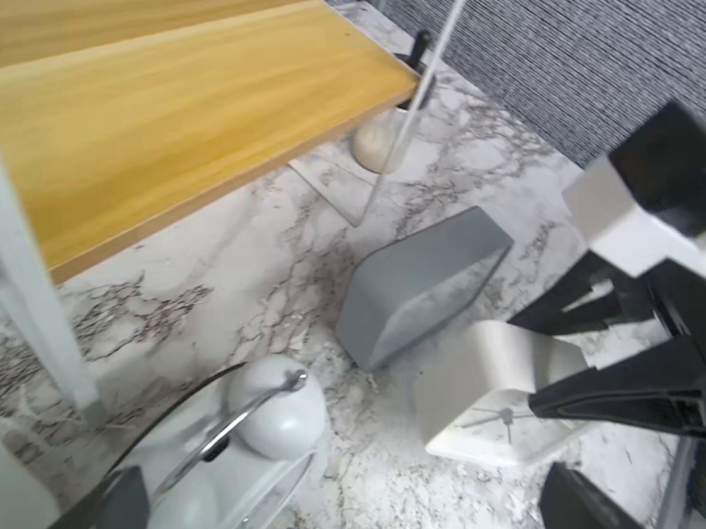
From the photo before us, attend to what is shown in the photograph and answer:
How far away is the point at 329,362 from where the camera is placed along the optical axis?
348mm

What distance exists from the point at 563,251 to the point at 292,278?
341mm

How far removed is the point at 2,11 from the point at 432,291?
30.3cm

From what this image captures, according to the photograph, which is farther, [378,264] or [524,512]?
[524,512]

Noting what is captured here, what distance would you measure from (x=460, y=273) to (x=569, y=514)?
227 millimetres

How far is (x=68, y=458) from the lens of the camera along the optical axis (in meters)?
0.257

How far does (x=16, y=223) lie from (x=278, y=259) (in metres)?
0.260

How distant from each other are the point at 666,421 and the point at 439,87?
55.4cm

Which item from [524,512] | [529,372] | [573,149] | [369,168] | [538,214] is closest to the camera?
[529,372]

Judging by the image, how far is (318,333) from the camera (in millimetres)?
359

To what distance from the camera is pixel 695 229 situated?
0.484ft

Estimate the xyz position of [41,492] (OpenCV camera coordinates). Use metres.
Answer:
(-0.181, 0.124, 0.242)

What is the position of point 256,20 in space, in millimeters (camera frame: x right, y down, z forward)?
(-71, -167, 299)

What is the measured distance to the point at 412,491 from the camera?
314mm

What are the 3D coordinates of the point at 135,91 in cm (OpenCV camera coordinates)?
(-11.8, -8.8, 22.3)

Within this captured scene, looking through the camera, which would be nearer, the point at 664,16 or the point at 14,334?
the point at 14,334

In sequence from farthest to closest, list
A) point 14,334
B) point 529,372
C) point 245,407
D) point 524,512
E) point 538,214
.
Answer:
point 538,214 → point 524,512 → point 14,334 → point 529,372 → point 245,407

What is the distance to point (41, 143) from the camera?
18.6 cm

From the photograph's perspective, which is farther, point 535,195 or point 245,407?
point 535,195

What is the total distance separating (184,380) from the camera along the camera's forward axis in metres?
0.303

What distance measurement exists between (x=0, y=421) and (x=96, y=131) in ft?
0.610

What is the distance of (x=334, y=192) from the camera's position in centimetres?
45.3

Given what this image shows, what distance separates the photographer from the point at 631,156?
0.451 feet
